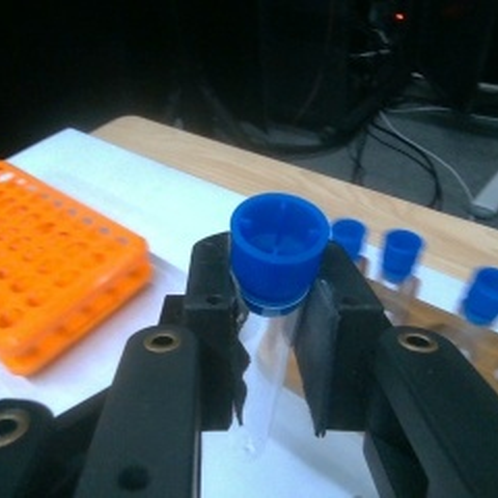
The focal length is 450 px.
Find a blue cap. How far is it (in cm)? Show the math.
Pixel: (279, 223)
Edges: (280, 194), (280, 314)
Span in the image = 314 - 194 = 120 px
True span: about 2.2 cm
Distance from the camera = focal length * true span / span in the image = 450 * 2.2 / 120 = 8.3 cm
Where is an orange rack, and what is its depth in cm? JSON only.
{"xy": [34, 264], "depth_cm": 32.8}
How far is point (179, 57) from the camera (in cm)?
150.6
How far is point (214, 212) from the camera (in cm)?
43.1
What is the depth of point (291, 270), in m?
0.075
